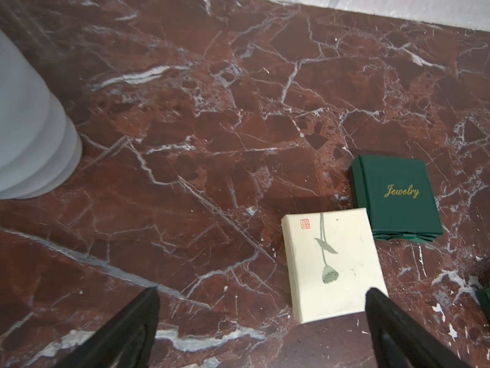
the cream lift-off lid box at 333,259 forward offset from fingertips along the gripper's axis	82 mm
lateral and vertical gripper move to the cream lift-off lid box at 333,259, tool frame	66 mm right, 61 mm down
